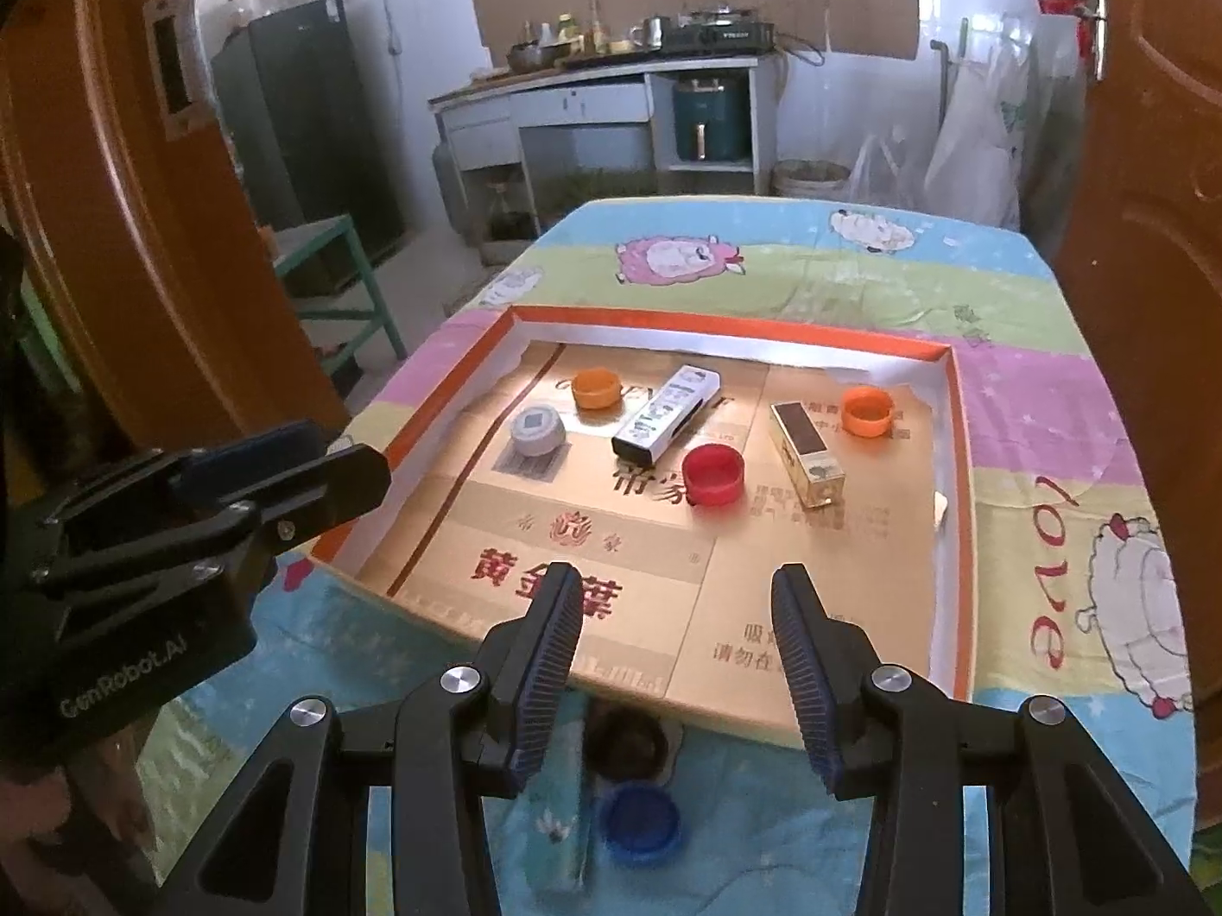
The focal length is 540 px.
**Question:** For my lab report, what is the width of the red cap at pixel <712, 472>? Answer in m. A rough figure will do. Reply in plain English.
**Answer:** 0.03 metres wide.

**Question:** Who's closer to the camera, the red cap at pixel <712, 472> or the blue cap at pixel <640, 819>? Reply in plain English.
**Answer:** It looks like the blue cap is nearer.

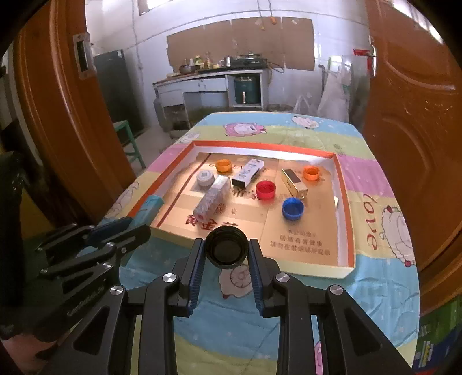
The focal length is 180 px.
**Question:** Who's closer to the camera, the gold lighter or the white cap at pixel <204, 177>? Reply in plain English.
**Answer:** It looks like the gold lighter is nearer.

